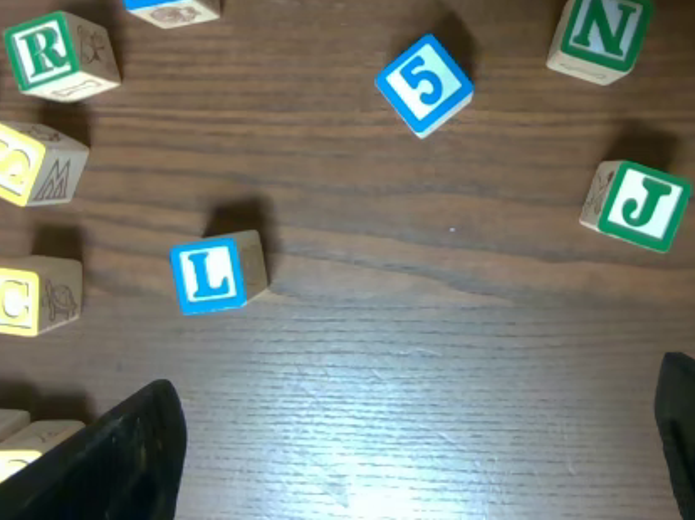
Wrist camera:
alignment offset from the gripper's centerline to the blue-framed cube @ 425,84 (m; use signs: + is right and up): (0.01, 0.03)
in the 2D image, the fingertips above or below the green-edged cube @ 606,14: below
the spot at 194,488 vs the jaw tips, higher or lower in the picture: lower
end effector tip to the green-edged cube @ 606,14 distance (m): 0.18
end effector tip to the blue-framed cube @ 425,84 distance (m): 0.15
